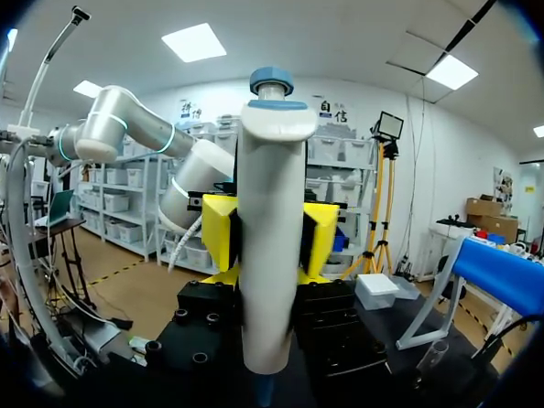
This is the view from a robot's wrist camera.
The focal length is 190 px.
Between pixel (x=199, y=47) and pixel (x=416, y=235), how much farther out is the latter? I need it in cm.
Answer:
61 cm
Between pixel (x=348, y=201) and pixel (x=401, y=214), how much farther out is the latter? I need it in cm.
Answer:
44 cm
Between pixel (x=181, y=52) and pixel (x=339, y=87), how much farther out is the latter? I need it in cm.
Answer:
57 cm
